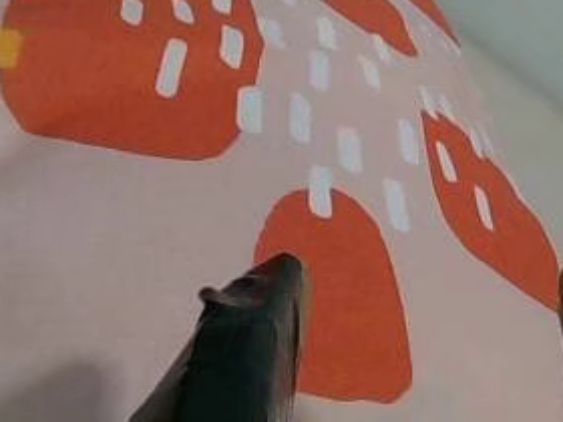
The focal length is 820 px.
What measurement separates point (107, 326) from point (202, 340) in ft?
0.196

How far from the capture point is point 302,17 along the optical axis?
24.1 centimetres

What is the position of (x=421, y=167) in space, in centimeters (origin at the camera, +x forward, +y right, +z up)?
(22.5, 4.0, 1.2)

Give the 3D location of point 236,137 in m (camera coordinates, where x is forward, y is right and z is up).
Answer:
(0.189, -0.010, 0.017)

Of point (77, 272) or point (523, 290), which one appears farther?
point (523, 290)

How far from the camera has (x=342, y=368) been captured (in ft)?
0.530

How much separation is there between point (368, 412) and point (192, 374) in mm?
86

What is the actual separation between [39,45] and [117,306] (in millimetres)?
65

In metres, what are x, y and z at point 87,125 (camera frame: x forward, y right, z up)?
(0.170, -0.039, 0.018)

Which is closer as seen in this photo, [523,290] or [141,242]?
[141,242]

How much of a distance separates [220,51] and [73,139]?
0.053 metres

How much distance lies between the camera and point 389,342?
17.2 centimetres

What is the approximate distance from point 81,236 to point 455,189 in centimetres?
11.7

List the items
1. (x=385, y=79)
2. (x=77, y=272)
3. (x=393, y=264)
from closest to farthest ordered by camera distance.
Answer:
(x=77, y=272) → (x=393, y=264) → (x=385, y=79)

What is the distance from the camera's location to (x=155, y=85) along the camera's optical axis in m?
0.185

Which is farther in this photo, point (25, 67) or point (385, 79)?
point (385, 79)

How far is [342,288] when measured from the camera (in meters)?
0.175

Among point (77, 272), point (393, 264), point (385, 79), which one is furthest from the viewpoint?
point (385, 79)

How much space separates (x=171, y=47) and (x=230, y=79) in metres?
0.016

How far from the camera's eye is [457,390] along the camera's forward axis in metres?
0.172

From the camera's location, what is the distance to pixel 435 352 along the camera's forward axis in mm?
177

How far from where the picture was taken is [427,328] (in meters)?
0.181

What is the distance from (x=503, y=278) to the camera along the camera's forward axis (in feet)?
0.706
